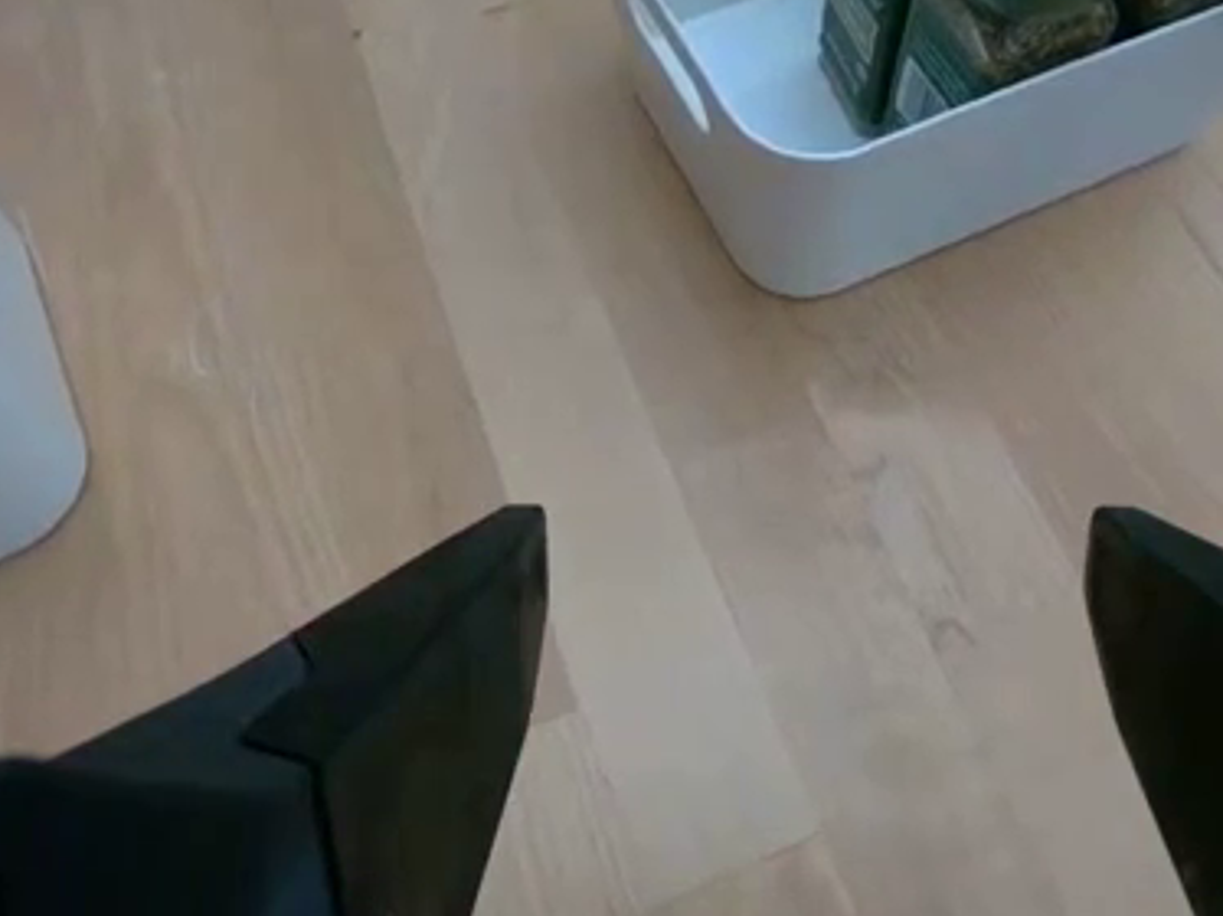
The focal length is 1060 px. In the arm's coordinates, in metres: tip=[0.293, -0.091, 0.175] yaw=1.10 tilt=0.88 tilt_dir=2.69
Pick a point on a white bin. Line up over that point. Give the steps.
White bin: pixel (832, 207)
Where the gripper would land: (783, 796)
Gap right in the picture: about 0.015 m
Gap up in the picture: about 0.138 m
Picture right, in the arm's axes = (cos(yaw), sin(yaw)) = (cos(1.10), sin(1.10)) = (0.454, 0.891)
Picture up, in the arm's axes = (-sin(yaw), cos(yaw)) = (-0.891, 0.454)
Move = gap right * picture right + gap up * picture up = 0.015 * (0.454, 0.891) + 0.138 * (-0.891, 0.454) = (-0.116, 0.076) m
New position = tip + move = (0.293, -0.091) + (-0.116, 0.076) = (0.177, -0.015) m
Length of the move = sqrt((-0.116)^2 + 0.076^2) = 0.139 m
Already lined up (within 0.02 m)? 0.139 >= 0.02, so no
